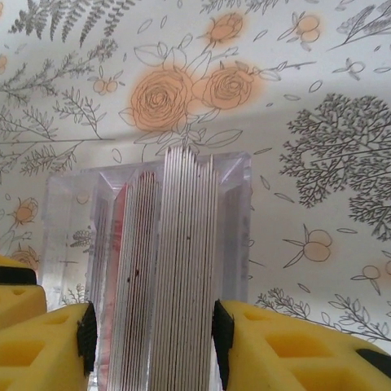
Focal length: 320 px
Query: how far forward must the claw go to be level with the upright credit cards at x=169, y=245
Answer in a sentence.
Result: The fingertips would draw level with the upright credit cards at x=169, y=245 after a forward move of 0.022 m.
